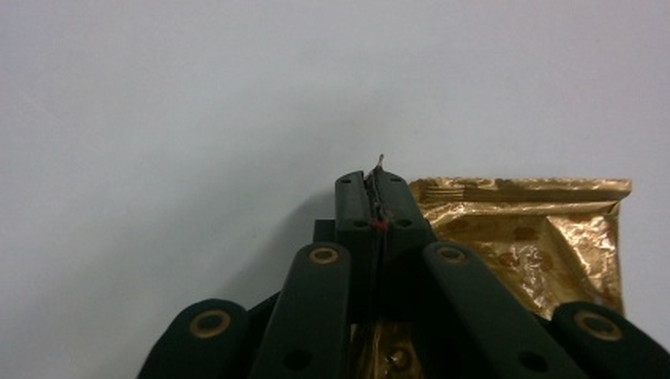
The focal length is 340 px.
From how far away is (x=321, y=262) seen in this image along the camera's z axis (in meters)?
0.07

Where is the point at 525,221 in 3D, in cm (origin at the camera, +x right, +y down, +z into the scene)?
(5.0, 0.8, 8.9)

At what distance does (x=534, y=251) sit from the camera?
3.49 inches

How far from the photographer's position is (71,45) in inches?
5.54

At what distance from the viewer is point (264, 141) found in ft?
0.42

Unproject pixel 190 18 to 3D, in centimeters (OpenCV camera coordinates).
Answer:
(-6.4, -7.6, 15.0)

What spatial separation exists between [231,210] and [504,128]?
0.355ft

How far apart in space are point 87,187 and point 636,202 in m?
0.20

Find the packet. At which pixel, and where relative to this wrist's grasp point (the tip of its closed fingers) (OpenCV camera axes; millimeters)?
[536,229], offset (43, 3, -25)

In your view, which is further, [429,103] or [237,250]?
[429,103]

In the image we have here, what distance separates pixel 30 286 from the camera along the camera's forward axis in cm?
10.3

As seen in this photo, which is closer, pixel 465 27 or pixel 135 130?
pixel 135 130

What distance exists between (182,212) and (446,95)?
0.11m

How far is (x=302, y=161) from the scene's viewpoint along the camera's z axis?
12.4 centimetres

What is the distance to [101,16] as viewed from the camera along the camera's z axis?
0.15 meters

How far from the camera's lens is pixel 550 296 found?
86mm

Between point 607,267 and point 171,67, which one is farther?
point 171,67

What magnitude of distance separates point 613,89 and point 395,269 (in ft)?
0.45
